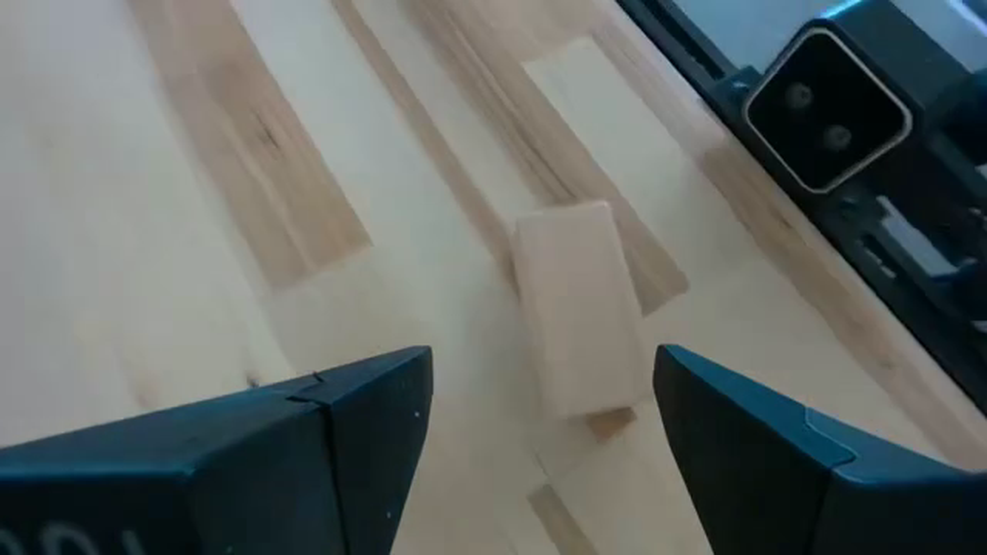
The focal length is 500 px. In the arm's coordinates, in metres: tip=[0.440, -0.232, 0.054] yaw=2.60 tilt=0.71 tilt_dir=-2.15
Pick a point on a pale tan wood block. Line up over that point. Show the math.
Pale tan wood block: at (579, 332)
Spot straight below the gripper: (525, 401)
Error right in the picture ≈ 0.014 m
Error up in the picture ≈ 0.016 m
Picture right, in the arm's axes = (cos(yaw), sin(yaw)) = (cos(2.60), sin(2.60)) = (-0.857, 0.516)
Picture up, in the arm's axes = (-sin(yaw), cos(yaw)) = (-0.516, -0.857)
Move = error right × picture right + error up × picture up = 0.014 × (-0.857, 0.516) + 0.016 × (-0.516, -0.857) = (-0.020, -0.006) m
Target = tip + move = (0.440, -0.232) + (-0.020, -0.006) = (0.420, -0.238) m
Distance to move = √((-0.020)² + (-0.006)²) = 0.021 m
Lined up before moving (within 0.02 m)? 0.021 ≥ 0.02, so no
